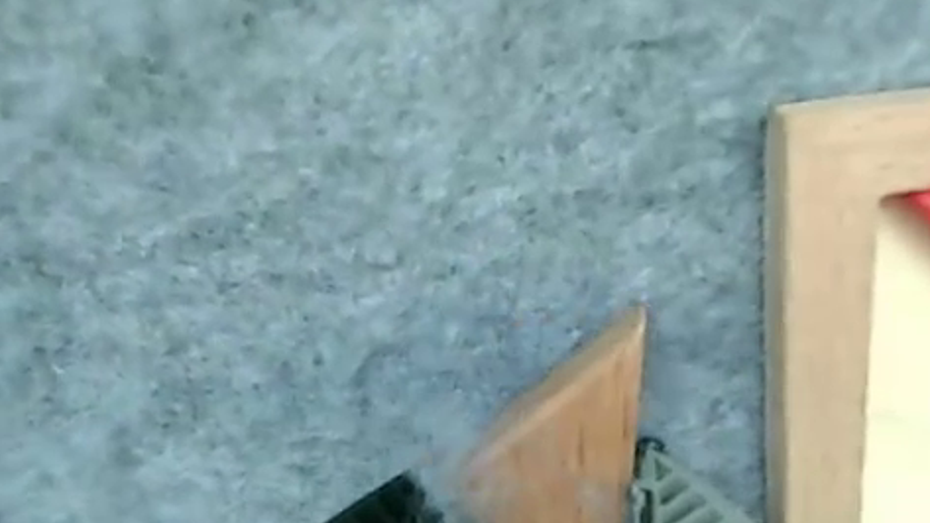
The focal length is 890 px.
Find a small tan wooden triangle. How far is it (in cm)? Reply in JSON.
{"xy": [561, 461], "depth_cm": 10.7}
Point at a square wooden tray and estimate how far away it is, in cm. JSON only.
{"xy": [813, 274], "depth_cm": 9.9}
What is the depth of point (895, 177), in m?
0.094
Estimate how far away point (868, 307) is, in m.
0.100
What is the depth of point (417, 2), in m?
0.095
